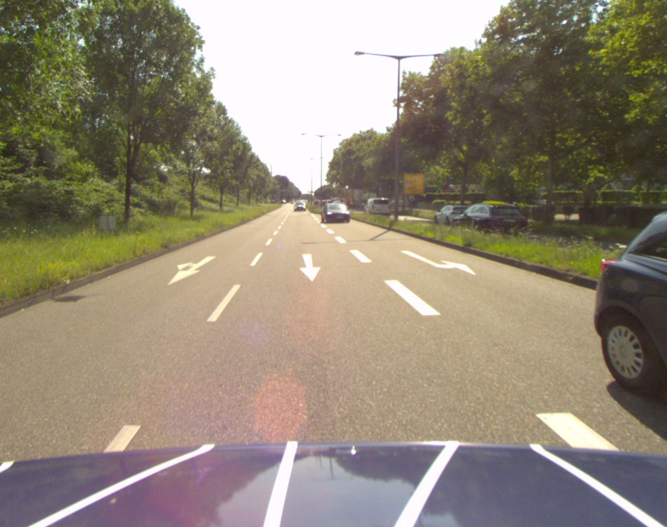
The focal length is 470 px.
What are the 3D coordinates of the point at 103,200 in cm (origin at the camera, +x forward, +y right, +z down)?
(2481, -1276, -343)

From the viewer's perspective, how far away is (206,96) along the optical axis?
21.4 metres

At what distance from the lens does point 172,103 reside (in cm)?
2171

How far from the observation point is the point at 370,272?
11425 millimetres

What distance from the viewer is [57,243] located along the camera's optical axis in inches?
533

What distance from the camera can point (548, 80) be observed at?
79.1ft

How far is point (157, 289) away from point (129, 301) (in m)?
1.18

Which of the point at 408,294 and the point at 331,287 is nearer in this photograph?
the point at 408,294

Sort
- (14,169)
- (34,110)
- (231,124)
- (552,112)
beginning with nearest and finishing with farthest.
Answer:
(34,110) < (14,169) < (552,112) < (231,124)

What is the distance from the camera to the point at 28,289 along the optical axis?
764 cm

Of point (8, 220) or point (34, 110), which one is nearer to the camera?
point (34, 110)

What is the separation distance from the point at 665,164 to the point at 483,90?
11.7 meters

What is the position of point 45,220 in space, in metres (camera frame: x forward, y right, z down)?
(19.43, -12.57, -1.87)

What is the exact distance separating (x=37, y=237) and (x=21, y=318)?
8275 millimetres

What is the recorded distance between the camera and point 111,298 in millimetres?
8581

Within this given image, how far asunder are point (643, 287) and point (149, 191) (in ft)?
125

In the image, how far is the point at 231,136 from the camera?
3624 centimetres

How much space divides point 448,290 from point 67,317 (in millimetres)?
6521

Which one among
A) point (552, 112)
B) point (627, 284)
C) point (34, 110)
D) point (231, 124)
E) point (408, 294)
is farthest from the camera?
point (231, 124)

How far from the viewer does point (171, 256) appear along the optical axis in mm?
15482

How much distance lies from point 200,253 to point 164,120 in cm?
1106

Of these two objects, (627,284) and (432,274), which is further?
(432,274)

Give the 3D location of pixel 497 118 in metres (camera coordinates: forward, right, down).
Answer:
(27.08, 9.17, -8.35)
